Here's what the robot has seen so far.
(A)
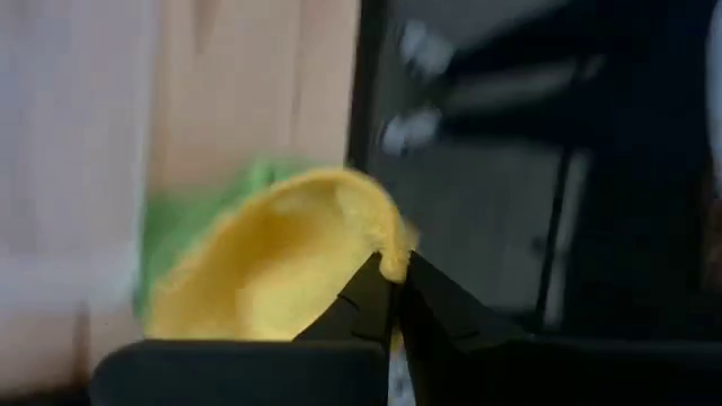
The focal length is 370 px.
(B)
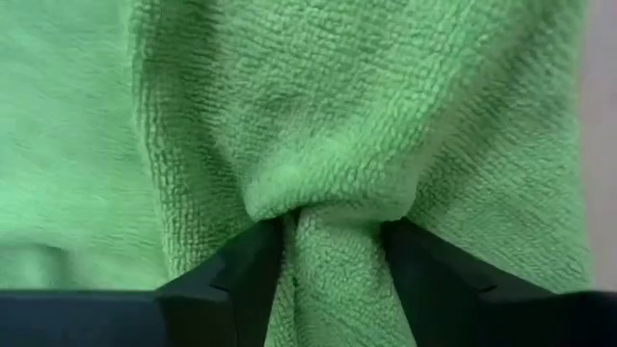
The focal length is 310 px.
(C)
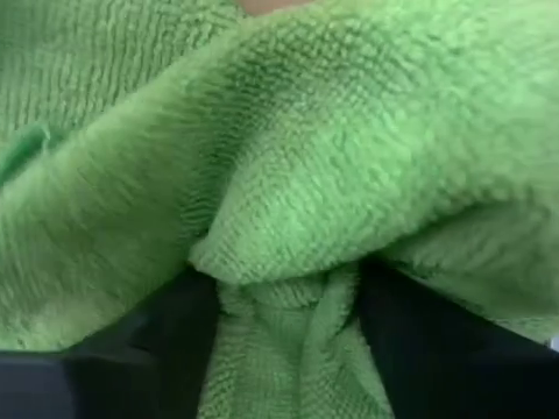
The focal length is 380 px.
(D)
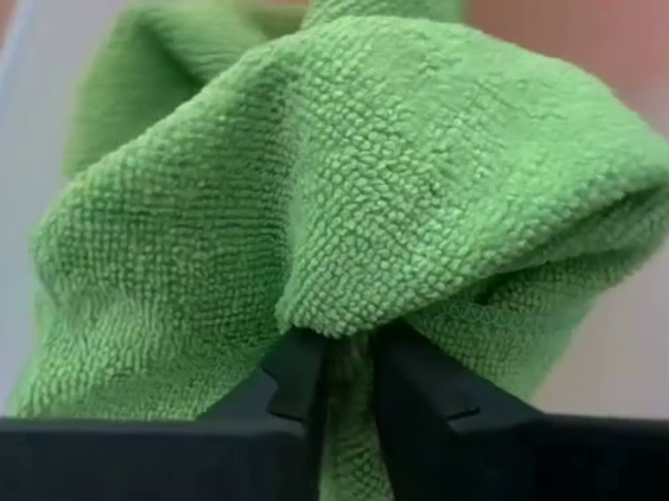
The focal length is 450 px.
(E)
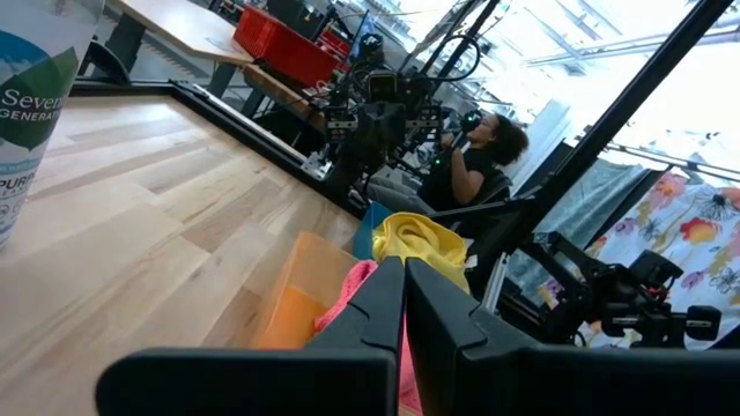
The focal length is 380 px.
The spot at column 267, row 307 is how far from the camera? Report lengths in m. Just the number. 0.368
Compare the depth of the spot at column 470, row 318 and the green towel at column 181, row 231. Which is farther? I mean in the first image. green towel at column 181, row 231
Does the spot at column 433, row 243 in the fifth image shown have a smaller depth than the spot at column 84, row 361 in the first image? No.
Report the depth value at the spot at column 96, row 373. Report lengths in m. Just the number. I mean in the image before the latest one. 0.087
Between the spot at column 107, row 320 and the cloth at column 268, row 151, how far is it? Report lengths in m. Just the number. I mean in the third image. 0.058
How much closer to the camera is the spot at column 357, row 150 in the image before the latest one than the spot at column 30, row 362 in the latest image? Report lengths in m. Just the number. 0.134
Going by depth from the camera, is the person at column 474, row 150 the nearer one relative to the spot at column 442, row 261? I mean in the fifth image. No.
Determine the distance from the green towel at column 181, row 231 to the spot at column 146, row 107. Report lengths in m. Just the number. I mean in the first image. 0.088
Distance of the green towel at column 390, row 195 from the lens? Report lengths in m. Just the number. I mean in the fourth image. 0.075
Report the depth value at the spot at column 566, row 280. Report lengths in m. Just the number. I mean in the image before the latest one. 0.091
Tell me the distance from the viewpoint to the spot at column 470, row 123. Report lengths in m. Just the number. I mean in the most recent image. 1.961
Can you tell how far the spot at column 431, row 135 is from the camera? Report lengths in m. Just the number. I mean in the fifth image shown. 0.633
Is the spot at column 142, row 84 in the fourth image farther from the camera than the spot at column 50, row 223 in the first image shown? No.
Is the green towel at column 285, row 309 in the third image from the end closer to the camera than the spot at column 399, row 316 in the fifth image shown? No.
